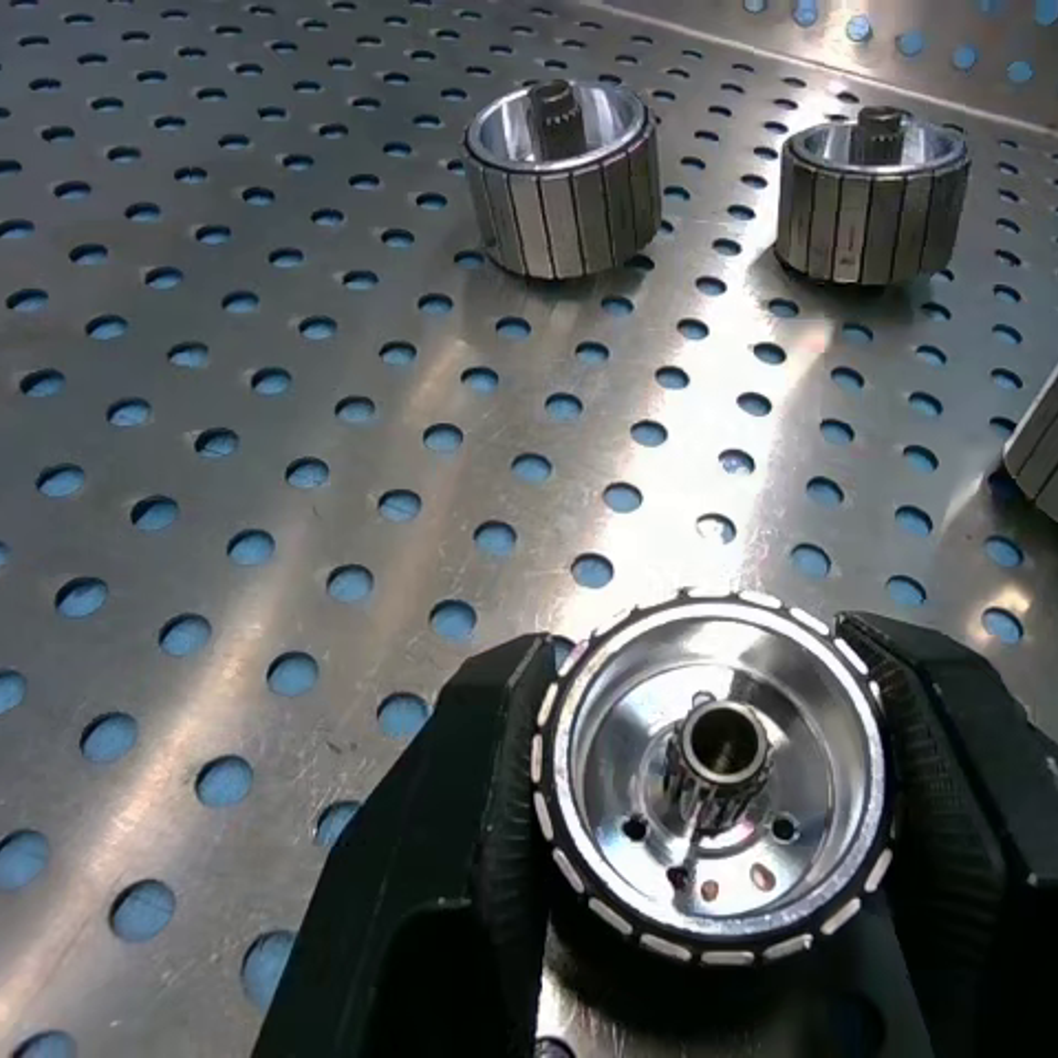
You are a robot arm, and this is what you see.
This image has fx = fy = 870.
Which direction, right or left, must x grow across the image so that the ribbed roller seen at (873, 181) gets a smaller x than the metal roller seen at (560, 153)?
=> left
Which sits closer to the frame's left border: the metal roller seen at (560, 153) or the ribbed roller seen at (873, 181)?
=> the metal roller
